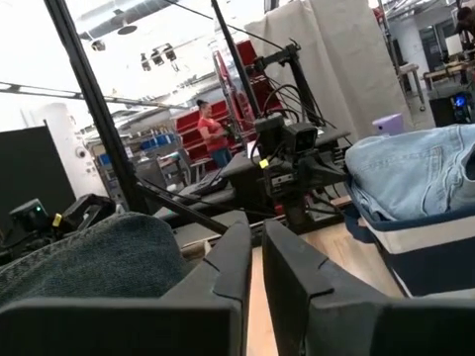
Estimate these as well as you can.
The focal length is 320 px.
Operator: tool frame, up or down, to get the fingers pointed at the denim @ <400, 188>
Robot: down
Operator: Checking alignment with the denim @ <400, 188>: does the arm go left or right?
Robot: right
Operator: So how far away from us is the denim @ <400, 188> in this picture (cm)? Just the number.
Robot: 42.5
